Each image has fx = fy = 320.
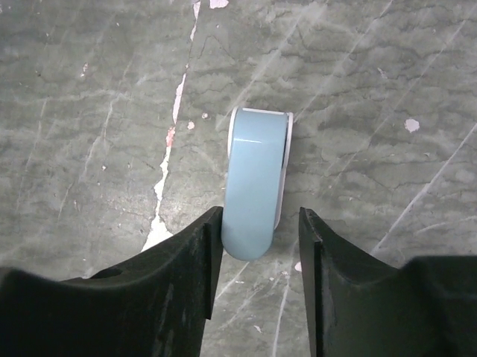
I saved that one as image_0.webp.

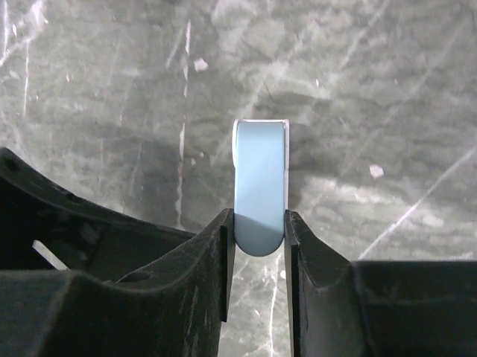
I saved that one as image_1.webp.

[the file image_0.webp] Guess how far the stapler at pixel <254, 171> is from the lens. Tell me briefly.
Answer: About 13.4cm.
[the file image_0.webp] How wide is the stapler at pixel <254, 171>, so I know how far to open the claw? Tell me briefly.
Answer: Probably around 2.4cm.
